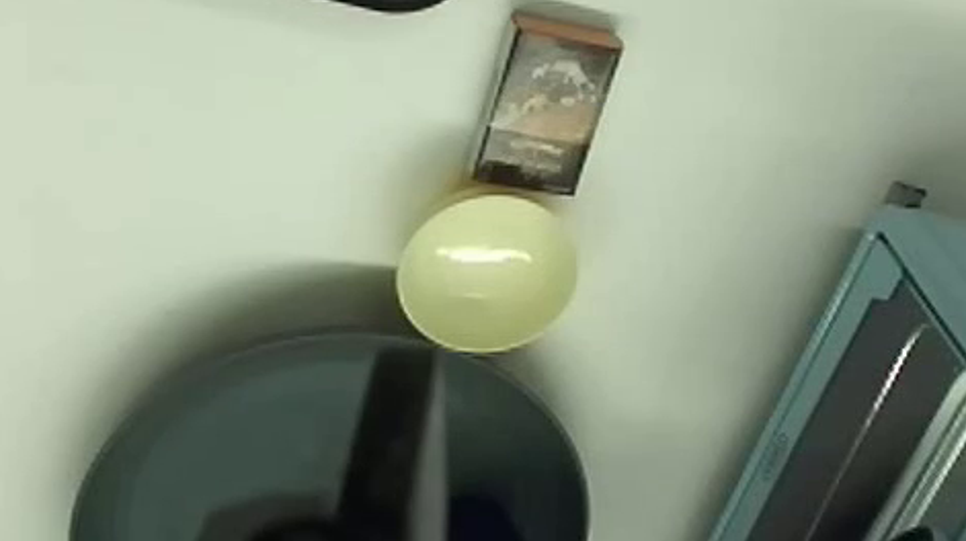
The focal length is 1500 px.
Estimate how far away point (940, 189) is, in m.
0.73
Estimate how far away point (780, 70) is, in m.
0.69
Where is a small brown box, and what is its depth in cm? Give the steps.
Pixel: (556, 74)
Edges: (524, 189), (570, 21)
Span in pixels = sqrt((570 - 524)^2 + (189 - 21)^2) = 174 px
Physical span ≈ 8.0 cm
Distance from the camera = focal length * physical span / span in pixels = 1500 * 8.0 / 174 = 69.0 cm
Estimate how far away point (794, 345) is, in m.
0.77
